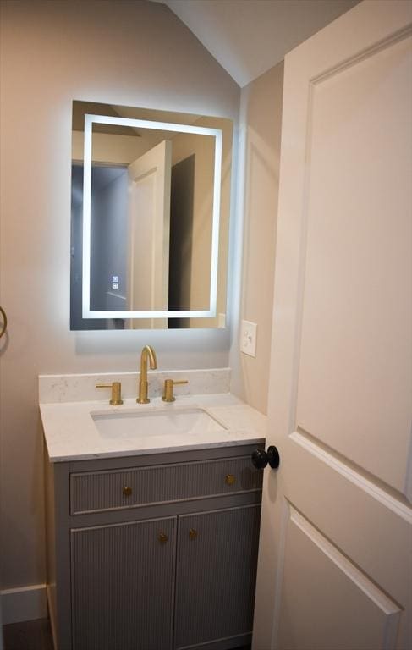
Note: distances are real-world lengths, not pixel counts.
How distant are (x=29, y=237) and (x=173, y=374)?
0.77 m

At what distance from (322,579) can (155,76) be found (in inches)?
70.1

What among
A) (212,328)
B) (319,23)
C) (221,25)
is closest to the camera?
(319,23)

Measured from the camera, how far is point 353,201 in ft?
3.93

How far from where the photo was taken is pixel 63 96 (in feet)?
6.32

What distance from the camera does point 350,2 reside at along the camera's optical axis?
1.44 m

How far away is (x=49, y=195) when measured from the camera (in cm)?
196

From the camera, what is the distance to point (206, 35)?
6.57 feet

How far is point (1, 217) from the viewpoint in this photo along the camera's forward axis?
6.27ft

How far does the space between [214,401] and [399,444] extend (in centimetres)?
117

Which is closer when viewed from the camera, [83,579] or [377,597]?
[377,597]

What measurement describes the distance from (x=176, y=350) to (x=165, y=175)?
2.28 ft

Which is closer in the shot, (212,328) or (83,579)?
(83,579)

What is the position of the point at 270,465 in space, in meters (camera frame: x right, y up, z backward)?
(0.19, -0.41, -1.60)

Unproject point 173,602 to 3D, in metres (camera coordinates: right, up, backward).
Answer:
(-0.11, -0.92, -1.79)

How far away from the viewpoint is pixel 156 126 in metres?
2.03

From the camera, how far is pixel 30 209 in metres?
1.94

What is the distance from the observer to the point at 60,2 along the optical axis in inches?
74.4

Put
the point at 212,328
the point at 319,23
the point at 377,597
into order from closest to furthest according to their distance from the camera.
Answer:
the point at 377,597 → the point at 319,23 → the point at 212,328

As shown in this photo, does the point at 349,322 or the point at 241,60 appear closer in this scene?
the point at 349,322

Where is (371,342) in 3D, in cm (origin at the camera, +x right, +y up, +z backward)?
(35, -4, -114)

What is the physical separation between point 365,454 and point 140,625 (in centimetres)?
107

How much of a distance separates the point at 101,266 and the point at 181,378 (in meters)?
0.56
